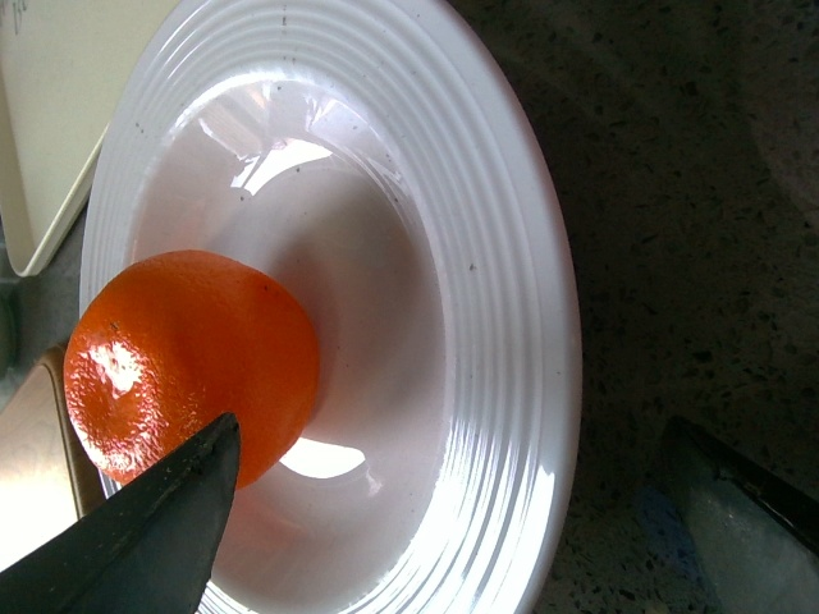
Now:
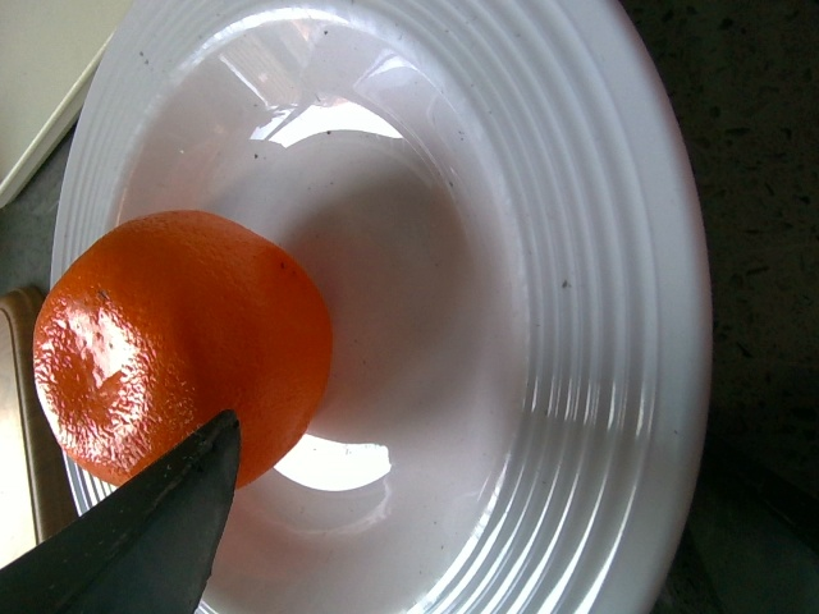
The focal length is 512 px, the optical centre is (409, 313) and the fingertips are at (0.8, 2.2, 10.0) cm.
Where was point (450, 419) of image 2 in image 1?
[421, 405]
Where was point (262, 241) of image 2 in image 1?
[246, 268]
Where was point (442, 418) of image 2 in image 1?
[415, 404]
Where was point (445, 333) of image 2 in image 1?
[409, 328]
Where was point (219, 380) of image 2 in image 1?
[214, 386]
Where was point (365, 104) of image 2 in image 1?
[318, 142]
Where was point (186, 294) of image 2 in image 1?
[180, 317]
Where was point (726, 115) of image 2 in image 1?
[607, 112]
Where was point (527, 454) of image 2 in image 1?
[462, 414]
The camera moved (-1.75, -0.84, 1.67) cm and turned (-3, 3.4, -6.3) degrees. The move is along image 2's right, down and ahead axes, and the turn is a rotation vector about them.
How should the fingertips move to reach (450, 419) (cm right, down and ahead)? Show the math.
In image 1: (421, 405)
Lens distortion: small
Corrected for the turn = (421, 405) rotated by (3, -3.4, 6.3) degrees = (382, 377)
Parallax in x = 382 - 450 = -68 px
Pixels from centre = 382 - 409 = -27 px
Depth = (focal length * move right - pixels from centre * move ahead) / parallax = (512 * (-1.75) - (-27) * 1.67) / (-68) = (-896 - (-45.09)) / (-68) = -850.91 / (-68) = 12.5 cm
Right of the camera = (x - centre x) * depth / focal length = (450 - 409) * 12.5 / 512 = 1.0 cm
Down from the camera = (y - centre y) * depth / focal length = (419 - 313) * 12.5 / 512 = 2.6 cm
Offset = (right, down, depth) - fingertips = (1.0, 2.6, 12.5) - (0.8, 2.2, 10.0) = (0.2, 0.4, 2.5) cm
Between the fingers? no
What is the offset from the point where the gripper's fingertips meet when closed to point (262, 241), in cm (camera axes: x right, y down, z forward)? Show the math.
In image 1: (246, 268)
Lens distortion: small
Corrected for the turn = (246, 268) rotated by (3, -3.4, 6.3) degrees = (218, 220)
Parallax in x = 218 - 262 = -44 px
Pixels from centre = 218 - 409 = -191 px
Depth = (focal length * move right - pixels from centre * move ahead) / parallax = (512 * (-1.75) - (-191) * 1.67) / (-44) = (-896 - (-318.97)) / (-44) = -577.03 / (-44) = 13.1 cm
Right of the camera = (x - centre x) * depth / focal length = (262 - 409) * 13.1 / 512 = -3.8 cm
Down from the camera = (y - centre y) * depth / focal length = (241 - 313) * 13.1 / 512 = -1.8 cm
Offset = (right, down, depth) - fingertips = (-3.8, -1.8, 13.1) - (0.8, 2.2, 10.0) = (-4.6, -4.0, 3.1) cm
Between the fingers? no
